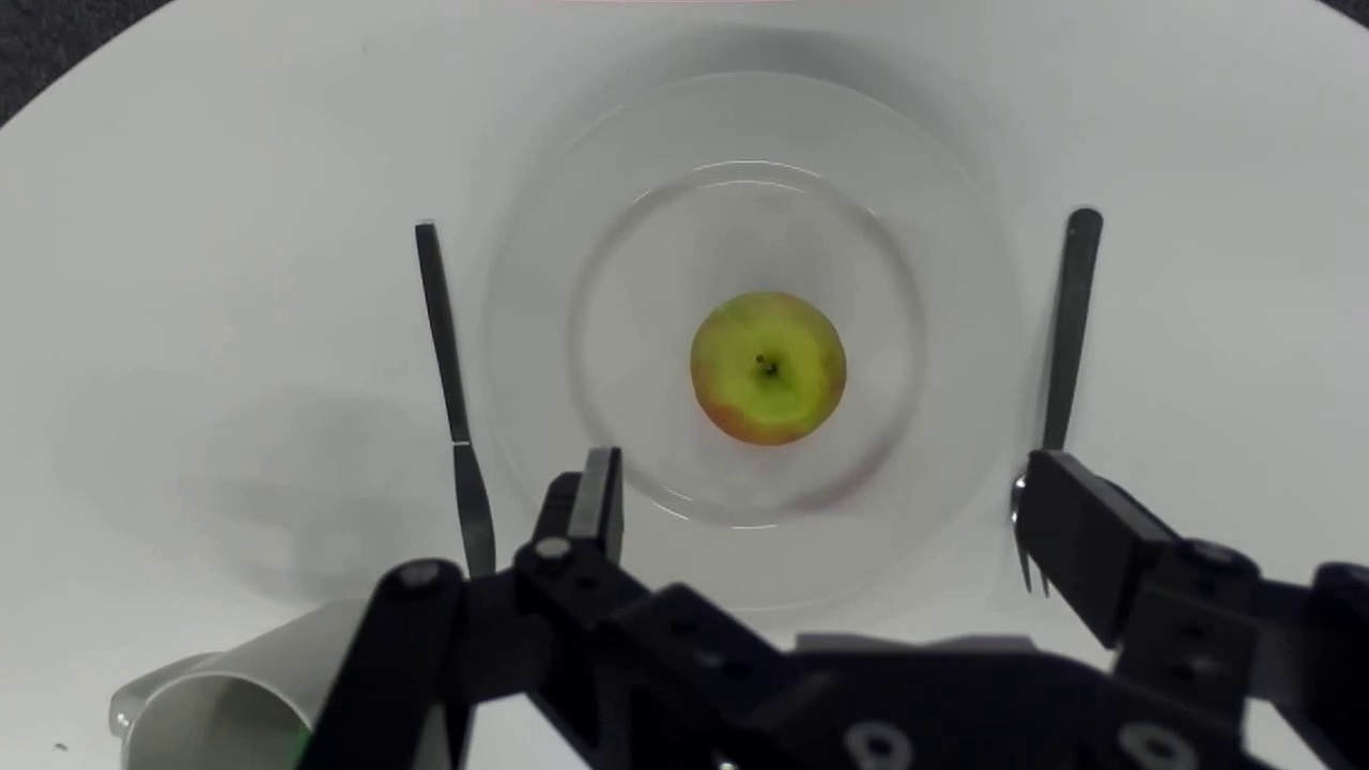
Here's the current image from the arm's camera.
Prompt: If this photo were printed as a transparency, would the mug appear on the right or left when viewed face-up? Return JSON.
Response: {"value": "left"}

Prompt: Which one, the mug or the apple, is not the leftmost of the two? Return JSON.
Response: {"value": "the apple"}

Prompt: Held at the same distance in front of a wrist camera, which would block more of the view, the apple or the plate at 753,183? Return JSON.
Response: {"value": "the plate"}

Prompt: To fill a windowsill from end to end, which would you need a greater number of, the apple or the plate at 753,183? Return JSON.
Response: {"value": "the apple"}

